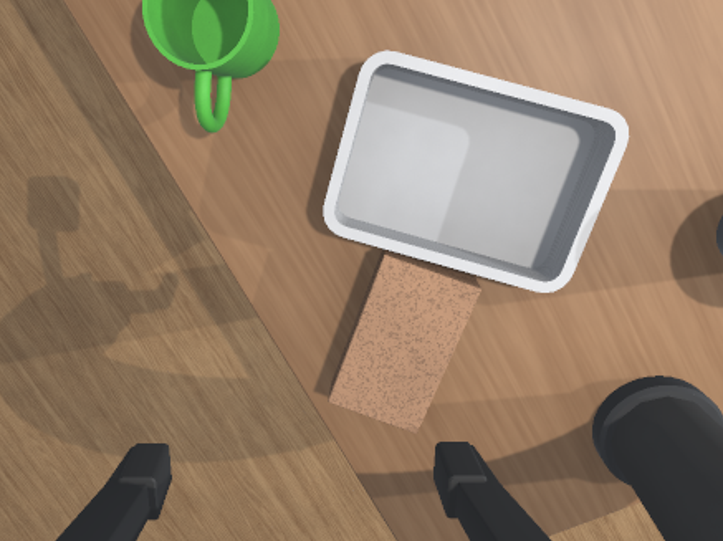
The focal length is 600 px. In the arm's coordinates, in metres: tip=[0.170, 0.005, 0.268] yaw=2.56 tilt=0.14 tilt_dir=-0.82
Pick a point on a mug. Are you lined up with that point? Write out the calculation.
Mug: pixel (209, 22)
Going straight down, the gripper lands at: (354, 242)
Error right in the picture ≈ -0.105 m
Error up in the picture ≈ 0.155 m
Picture right, in the arm's axes = (cos(yaw), sin(yaw)) = (cos(2.56), sin(2.56)) = (-0.836, 0.549)
Picture up, in the arm's axes = (-sin(yaw), cos(yaw)) = (-0.549, -0.836)
Move = error right * picture right + error up * picture up = -0.105 * (-0.836, 0.549) + 0.155 * (-0.549, -0.836) = (0.003, -0.187) m
Target = tip + move = (0.170, 0.005) + (0.003, -0.187) = (0.173, -0.182) m
Distance to move = sqrt(0.003^2 + (-0.187)^2) = 0.187 m
Lined up (within 0.02 m)? 0.187 >= 0.02, so no
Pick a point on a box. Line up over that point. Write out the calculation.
Box: pixel (402, 339)
Going straight down, the gripper lands at: (354, 242)
Error right in the picture ≈ 0.038 m
Error up in the picture ≈ -0.063 m
Picture right, in the arm's axes = (cos(yaw), sin(yaw)) = (cos(2.56), sin(2.56)) = (-0.836, 0.549)
Picture up, in the arm's axes = (-sin(yaw), cos(yaw)) = (-0.549, -0.836)
Move = error right * picture right + error up * picture up = 0.038 * (-0.836, 0.549) + (-0.063) * (-0.549, -0.836) = (0.003, 0.074) m
Target = tip + move = (0.170, 0.005) + (0.003, 0.074) = (0.173, 0.079) m
Distance to move = sqrt(0.003^2 + 0.074^2) = 0.074 m
Lined up before moving (within 0.02 m)? 0.074 >= 0.02, so no
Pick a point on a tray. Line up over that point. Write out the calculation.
Tray: pixel (472, 171)
Going straight down, the gripper lands at: (354, 242)
Error right in the picture ≈ 0.083 m
Error up in the picture ≈ 0.054 m
Picture right, in the arm's axes = (cos(yaw), sin(yaw)) = (cos(2.56), sin(2.56)) = (-0.836, 0.549)
Picture up, in the arm's axes = (-sin(yaw), cos(yaw)) = (-0.549, -0.836)
Move = error right * picture right + error up * picture up = 0.083 * (-0.836, 0.549) + 0.054 * (-0.549, -0.836) = (-0.099, 0.000) m
Target = tip + move = (0.170, 0.005) + (-0.099, 0.000) = (0.071, 0.005) m
Distance to move = sqrt((-0.099)^2 + 0.000^2) = 0.099 m
Lined up before moving (within 0.02 m)? 0.099 >= 0.02, so no
